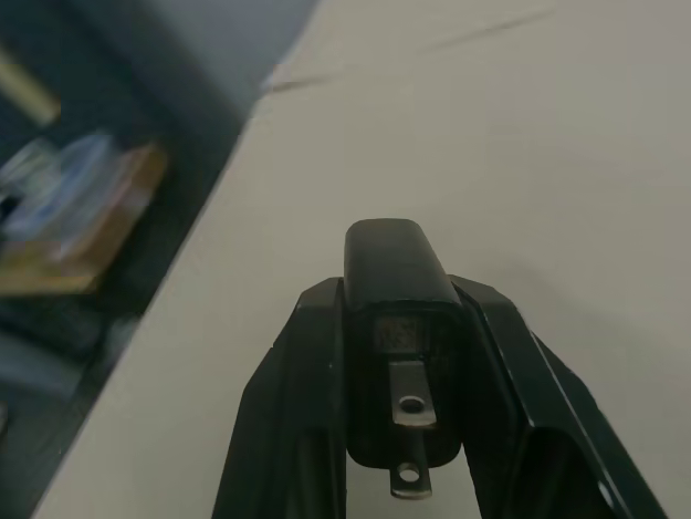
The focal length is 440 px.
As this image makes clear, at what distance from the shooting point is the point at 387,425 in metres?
0.07

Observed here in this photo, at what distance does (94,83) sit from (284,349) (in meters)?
1.06

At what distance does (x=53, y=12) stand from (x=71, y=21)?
1.17 inches

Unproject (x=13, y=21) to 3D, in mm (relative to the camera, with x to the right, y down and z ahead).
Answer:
(-621, -446, 804)

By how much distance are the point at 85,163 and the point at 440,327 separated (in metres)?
0.98

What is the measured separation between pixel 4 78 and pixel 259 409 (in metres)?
1.06

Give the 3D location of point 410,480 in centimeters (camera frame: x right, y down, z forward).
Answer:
(1.0, 3.4, 6.7)

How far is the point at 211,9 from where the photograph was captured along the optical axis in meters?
0.83

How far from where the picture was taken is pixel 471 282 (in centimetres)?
8.6

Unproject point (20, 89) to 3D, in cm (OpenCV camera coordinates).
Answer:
(-63.7, -33.4, 84.1)

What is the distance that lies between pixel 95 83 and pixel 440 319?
42.02 inches

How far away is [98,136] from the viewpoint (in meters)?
0.92

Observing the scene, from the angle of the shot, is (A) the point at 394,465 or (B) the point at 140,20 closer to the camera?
(A) the point at 394,465

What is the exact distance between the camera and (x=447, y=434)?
0.07 meters

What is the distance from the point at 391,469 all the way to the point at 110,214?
910 mm

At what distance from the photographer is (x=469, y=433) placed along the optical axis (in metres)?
0.07

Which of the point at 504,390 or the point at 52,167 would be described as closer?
the point at 504,390

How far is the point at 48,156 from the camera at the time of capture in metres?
0.90

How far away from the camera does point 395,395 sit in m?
0.07

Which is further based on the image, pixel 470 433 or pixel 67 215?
pixel 67 215

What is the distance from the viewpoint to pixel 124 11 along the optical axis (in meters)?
0.87
